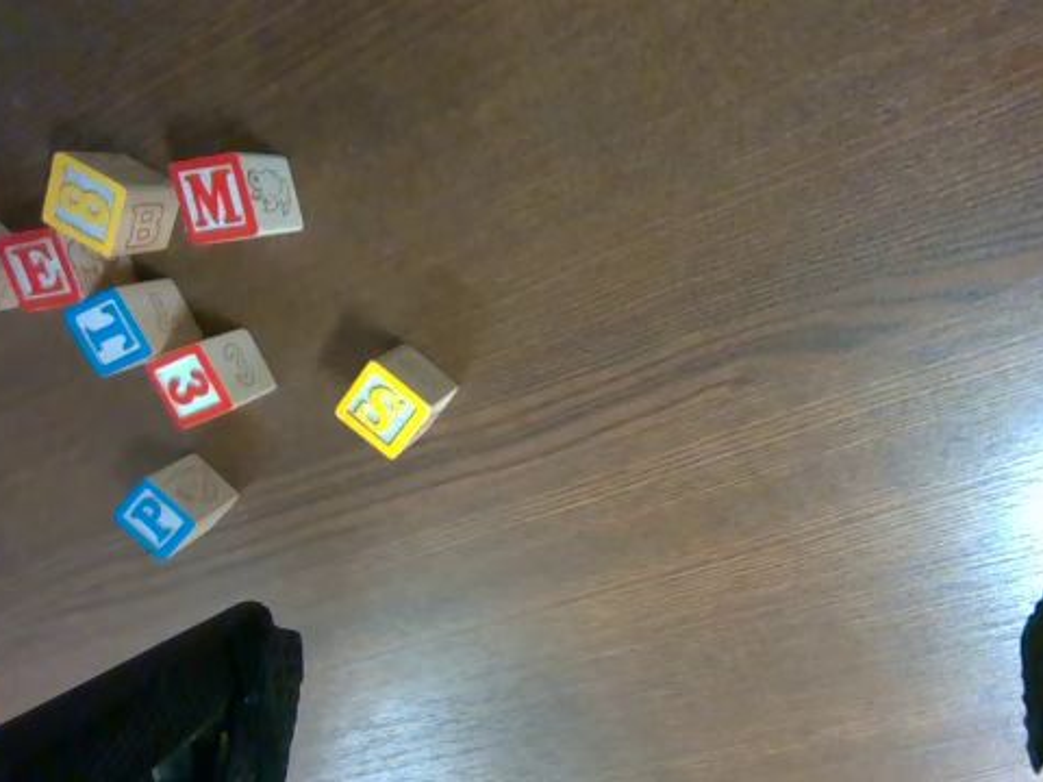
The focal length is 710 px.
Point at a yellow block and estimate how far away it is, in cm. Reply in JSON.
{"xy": [381, 409], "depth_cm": 28.0}
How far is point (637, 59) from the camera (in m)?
0.259
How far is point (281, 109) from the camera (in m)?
0.282
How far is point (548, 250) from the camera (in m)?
0.284
